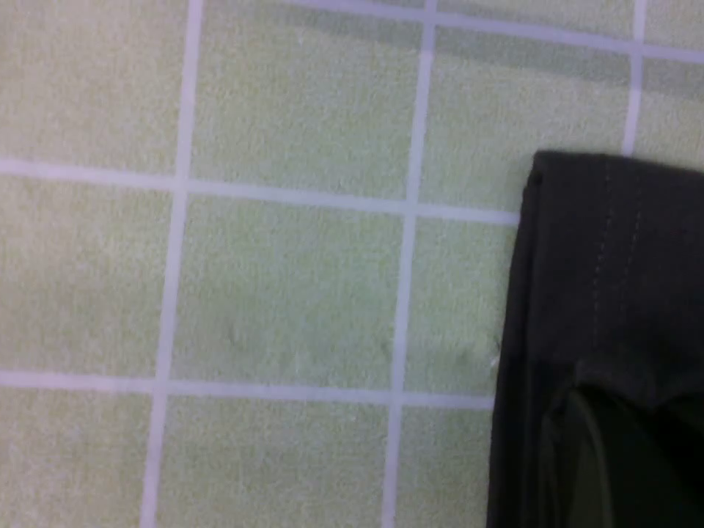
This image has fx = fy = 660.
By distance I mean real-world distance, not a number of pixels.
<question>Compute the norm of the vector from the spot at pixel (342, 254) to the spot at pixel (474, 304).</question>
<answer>0.030 m</answer>
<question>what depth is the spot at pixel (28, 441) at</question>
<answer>0.126 m</answer>
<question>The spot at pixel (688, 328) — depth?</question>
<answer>0.143 m</answer>
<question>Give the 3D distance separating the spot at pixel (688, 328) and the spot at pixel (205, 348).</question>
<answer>0.103 m</answer>
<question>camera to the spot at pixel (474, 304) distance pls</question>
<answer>0.139 m</answer>
